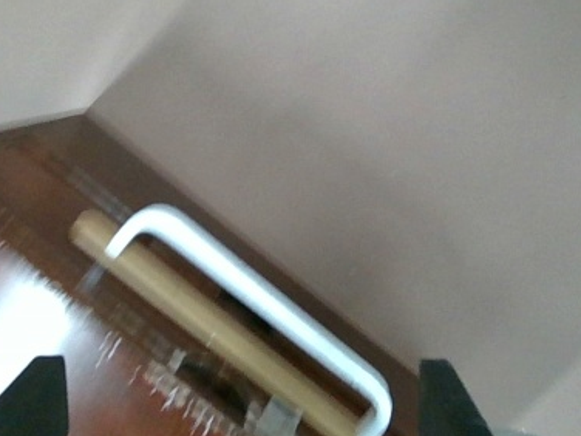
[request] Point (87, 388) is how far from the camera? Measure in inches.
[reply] Point (87, 388) sits about 9.9 inches away.
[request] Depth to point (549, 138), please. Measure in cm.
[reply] About 41.3 centimeters.
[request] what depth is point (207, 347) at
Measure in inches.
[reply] The camera is 11.3 inches from point (207, 347).
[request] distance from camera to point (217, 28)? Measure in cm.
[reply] The camera is 41.0 centimeters from point (217, 28).
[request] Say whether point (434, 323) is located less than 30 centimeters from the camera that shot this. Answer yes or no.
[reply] no
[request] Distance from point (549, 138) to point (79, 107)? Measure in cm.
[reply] They're about 33.6 centimeters apart.
